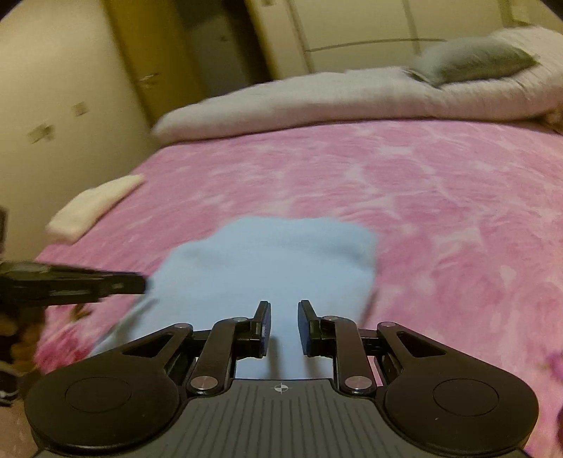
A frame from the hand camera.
How far is it from the surface at (469, 227) over to the surface at (222, 158) (metres)?
0.651
Give me the direct distance from the surface at (141, 267) to the surface at (216, 359). Report lengths in metres.
0.391
Which one is less deep in the scene, the surface at (391, 71) or the surface at (348, 165)?
surface at (348, 165)
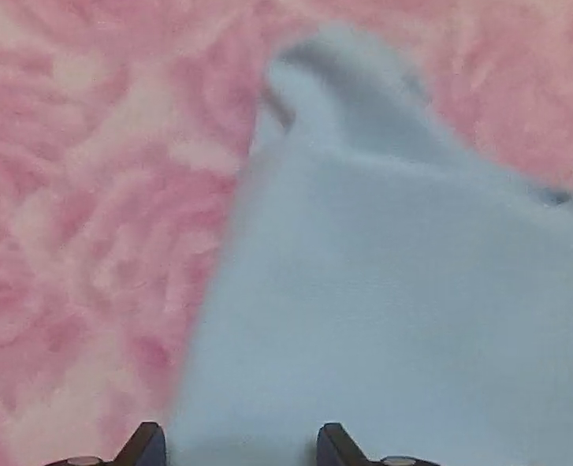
How far is it from the surface at (131, 39) over to the surface at (404, 129) (metres)?
0.126
Give me the direct distance from the surface at (324, 177) to the surface at (183, 104). Report lengths in metres.
0.076
Which one is less deep in the scene, the surface at (183, 104) or the surface at (324, 177)?
surface at (324, 177)
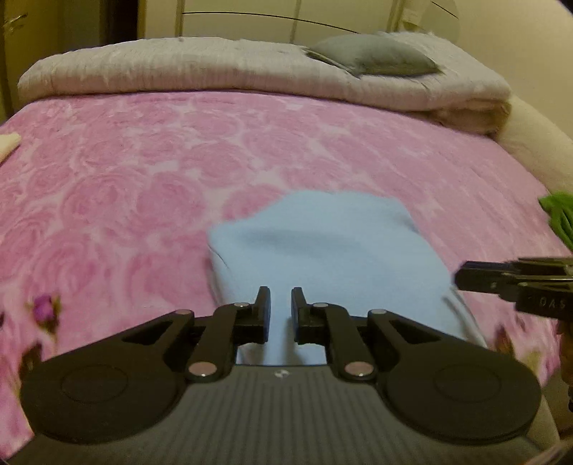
How far is it from the surface at (154, 310) over to the surface at (132, 279) (metres)?
0.043
Give me the direct distance from the surface at (150, 328) to the surface at (247, 65). Report lengths in metres.
0.714
Which one is less deep in the scene, the surface at (132, 279) or the surface at (247, 65)?
surface at (132, 279)
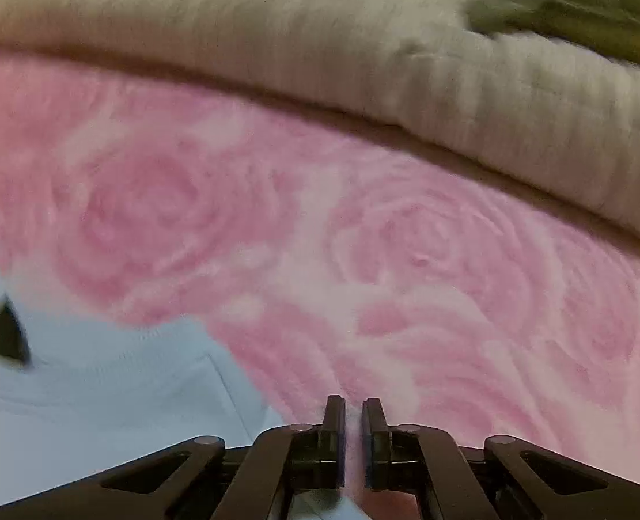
How far is it from the surface at (328, 262) over to the surface at (442, 325) (metres)?
0.046
Give me the direct distance from the surface at (286, 391) to the surface at (254, 234). Report lengths in metres.
0.065
Which one is less deep in the scene, the surface at (254, 234) or the surface at (442, 325)?
surface at (442, 325)
